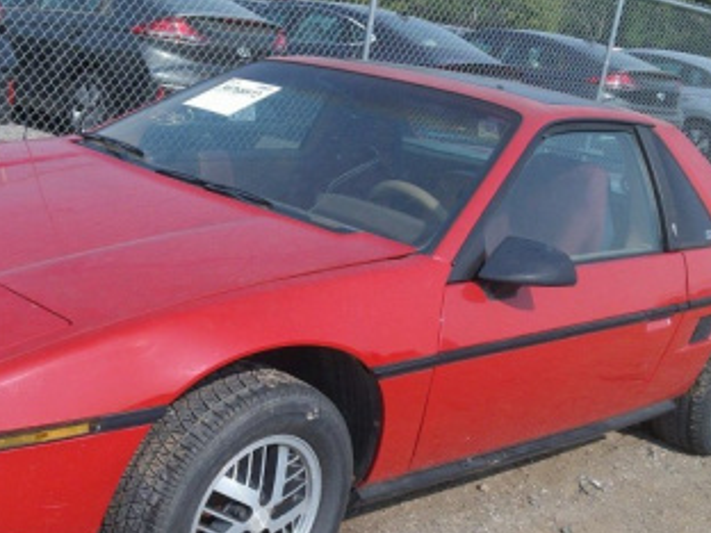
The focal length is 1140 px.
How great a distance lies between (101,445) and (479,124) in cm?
184

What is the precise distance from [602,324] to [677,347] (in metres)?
0.63

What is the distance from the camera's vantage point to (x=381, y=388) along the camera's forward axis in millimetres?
3238

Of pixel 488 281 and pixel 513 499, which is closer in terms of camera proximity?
pixel 488 281

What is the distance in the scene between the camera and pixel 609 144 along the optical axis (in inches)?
169

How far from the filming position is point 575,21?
10.9 meters

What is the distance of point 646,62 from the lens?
12.3 m

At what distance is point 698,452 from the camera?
199 inches

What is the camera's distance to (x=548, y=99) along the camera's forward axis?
166 inches

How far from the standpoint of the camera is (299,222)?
3.50 meters

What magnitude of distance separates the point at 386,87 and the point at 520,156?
0.59 metres

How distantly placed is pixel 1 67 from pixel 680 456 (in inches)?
187

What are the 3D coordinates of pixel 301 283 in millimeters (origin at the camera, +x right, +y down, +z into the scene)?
(-145, 46, 3072)

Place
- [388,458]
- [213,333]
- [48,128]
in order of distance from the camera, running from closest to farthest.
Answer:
[213,333]
[388,458]
[48,128]

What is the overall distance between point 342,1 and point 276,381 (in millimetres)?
6532

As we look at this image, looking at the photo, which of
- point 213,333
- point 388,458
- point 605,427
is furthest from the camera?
point 605,427

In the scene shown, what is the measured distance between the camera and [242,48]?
28.7 ft

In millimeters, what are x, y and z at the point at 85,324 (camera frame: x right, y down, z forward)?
(-641, 137, 2668)

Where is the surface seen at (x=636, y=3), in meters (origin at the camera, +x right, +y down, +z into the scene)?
(2.61, -2.45, 11.20)

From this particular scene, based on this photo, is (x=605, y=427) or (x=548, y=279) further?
(x=605, y=427)

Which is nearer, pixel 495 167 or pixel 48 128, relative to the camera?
pixel 495 167

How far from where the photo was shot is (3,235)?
3.15 meters

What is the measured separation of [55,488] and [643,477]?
115 inches
